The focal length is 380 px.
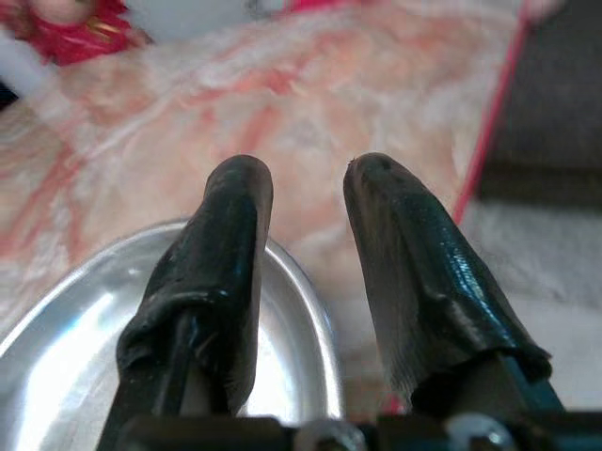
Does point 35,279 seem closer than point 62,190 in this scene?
Yes

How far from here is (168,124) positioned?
368mm

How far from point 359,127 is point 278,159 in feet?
0.187

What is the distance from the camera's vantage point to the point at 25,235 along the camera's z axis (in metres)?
0.321

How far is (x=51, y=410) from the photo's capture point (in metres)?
0.175

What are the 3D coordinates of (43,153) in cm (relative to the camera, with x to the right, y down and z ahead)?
(-32.3, -8.3, 46.6)

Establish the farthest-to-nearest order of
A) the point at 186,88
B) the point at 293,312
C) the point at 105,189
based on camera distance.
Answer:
the point at 186,88
the point at 105,189
the point at 293,312

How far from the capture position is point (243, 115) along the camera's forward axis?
0.319 meters

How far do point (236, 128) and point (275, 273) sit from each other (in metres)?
0.195

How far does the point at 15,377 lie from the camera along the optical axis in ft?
0.578

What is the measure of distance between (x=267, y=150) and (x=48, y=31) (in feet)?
3.072

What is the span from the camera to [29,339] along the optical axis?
0.597 feet

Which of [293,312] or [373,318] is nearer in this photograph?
[373,318]

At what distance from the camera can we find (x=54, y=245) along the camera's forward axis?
291 mm

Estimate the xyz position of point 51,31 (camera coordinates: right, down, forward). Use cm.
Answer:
(-59.4, -44.8, 88.5)

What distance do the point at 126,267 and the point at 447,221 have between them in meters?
0.169

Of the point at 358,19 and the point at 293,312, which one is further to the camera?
the point at 358,19

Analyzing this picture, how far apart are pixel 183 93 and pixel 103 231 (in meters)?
0.198

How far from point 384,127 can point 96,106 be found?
1.479ft

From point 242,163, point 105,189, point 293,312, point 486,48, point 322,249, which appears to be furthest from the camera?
point 105,189

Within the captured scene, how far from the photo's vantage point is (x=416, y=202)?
0.070 metres

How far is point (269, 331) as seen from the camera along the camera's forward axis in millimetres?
151

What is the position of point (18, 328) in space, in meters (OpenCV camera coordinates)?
(-0.139, 0.053, 0.182)
